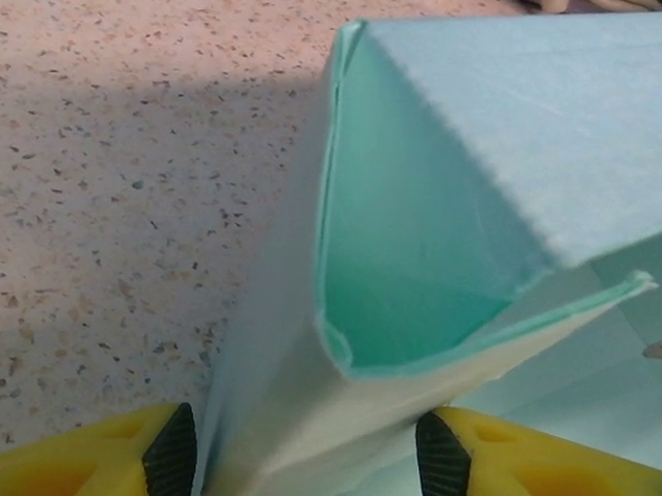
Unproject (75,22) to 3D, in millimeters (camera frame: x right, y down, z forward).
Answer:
(-90, -80, 179)

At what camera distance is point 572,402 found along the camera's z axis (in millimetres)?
173

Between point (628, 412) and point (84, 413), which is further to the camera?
point (628, 412)

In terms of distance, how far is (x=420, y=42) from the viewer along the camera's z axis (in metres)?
0.065

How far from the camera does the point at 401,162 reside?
0.205ft

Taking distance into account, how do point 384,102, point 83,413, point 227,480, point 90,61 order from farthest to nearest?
1. point 90,61
2. point 83,413
3. point 227,480
4. point 384,102

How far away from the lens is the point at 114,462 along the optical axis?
0.223 ft

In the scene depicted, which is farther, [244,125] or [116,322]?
[244,125]

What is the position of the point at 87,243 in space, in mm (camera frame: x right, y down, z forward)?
(-67, -1, 142)

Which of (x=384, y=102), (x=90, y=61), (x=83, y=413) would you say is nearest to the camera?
(x=384, y=102)

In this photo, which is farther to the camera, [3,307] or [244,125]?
[244,125]

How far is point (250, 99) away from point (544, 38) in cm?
13.2

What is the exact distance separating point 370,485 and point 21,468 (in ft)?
0.297

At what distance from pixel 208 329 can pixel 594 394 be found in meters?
0.127

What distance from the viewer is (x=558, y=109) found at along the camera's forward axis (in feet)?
0.211

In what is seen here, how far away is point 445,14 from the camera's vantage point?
26.3 cm

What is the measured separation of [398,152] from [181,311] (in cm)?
9.8

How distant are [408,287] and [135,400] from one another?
9.1 cm

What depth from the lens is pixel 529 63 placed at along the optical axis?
0.226 feet

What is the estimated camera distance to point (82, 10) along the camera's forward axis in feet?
0.599

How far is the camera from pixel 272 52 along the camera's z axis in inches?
8.11

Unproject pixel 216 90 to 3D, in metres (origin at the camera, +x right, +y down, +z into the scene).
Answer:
(-0.041, -0.056, 0.186)

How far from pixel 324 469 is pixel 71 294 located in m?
0.081
